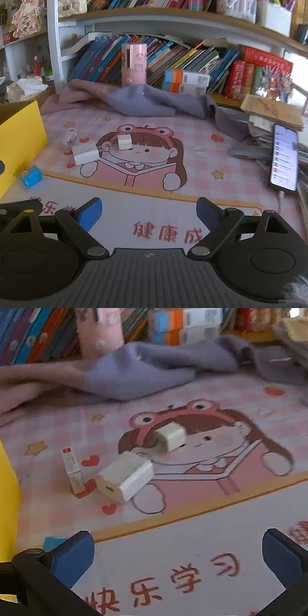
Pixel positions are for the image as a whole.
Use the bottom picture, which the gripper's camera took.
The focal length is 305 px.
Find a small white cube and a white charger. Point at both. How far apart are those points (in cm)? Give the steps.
Small white cube: pixel (171, 435), depth: about 37.2 cm
White charger: pixel (124, 481), depth: about 30.6 cm
Difference in the image plane: about 7.0 cm
Depth difference = 37.2 - 30.6 = 6.6 cm
Total distance = sqrt(difference in the image plane^2 + depth difference^2) = sqrt(7.0^2 + 6.6^2) = 9.6 cm
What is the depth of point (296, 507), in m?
0.30
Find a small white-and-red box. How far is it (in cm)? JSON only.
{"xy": [71, 469], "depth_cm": 31.9}
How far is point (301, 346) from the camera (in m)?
0.51
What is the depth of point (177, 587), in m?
0.24
